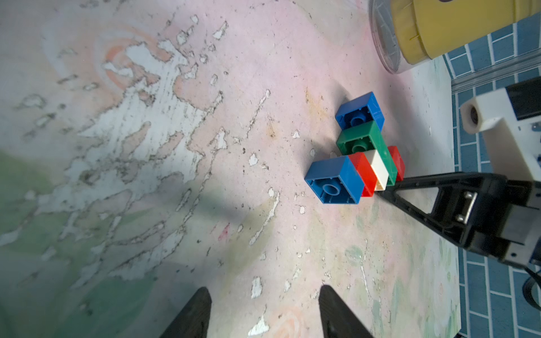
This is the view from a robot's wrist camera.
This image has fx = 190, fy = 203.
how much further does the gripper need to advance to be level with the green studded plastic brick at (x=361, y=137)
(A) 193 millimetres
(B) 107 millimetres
B
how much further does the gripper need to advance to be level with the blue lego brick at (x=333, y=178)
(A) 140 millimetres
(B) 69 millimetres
B
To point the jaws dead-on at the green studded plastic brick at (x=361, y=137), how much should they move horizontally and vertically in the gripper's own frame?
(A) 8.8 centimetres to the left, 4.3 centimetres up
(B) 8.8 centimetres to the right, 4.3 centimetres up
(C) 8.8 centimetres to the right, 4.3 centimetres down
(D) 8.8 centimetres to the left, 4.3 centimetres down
B
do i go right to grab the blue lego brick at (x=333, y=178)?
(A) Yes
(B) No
A
